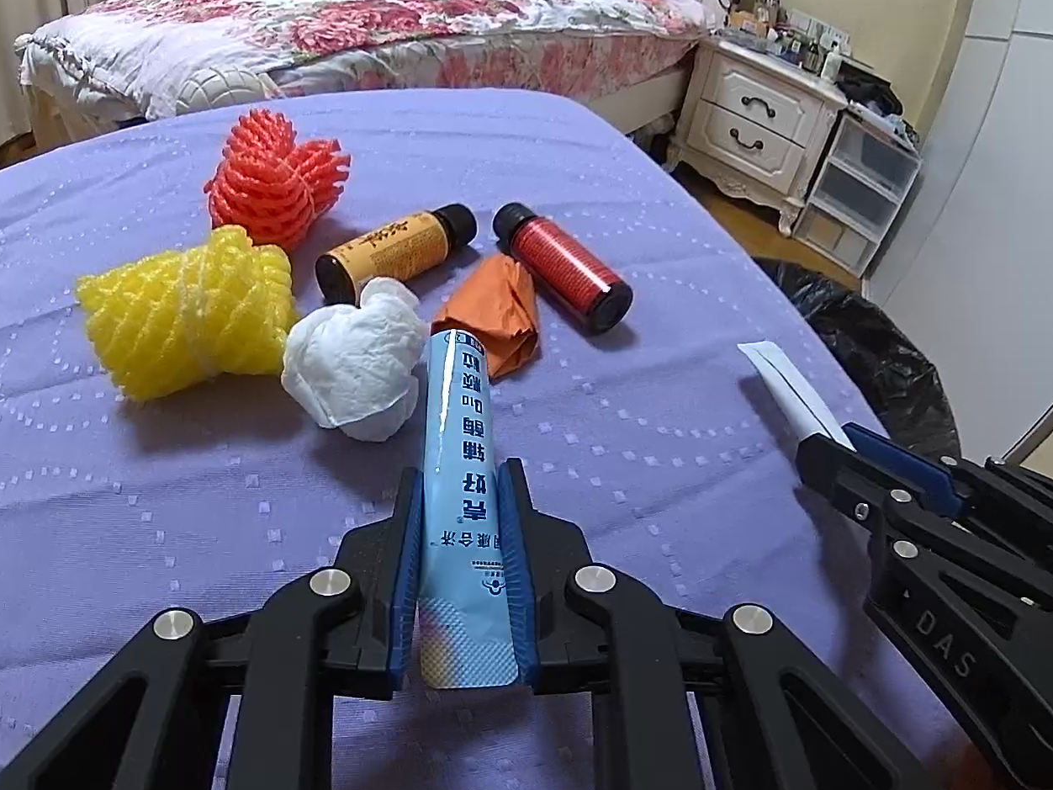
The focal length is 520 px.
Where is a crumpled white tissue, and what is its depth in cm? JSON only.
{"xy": [362, 369], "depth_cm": 13.5}
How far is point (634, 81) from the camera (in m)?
1.16
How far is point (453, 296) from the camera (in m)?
0.19
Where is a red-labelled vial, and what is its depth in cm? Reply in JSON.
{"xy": [562, 273], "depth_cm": 19.8}
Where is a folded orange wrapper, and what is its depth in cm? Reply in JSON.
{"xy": [496, 315], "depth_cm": 17.9}
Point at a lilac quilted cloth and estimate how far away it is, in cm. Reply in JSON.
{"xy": [32, 506], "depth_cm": 12.3}
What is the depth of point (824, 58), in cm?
127.9
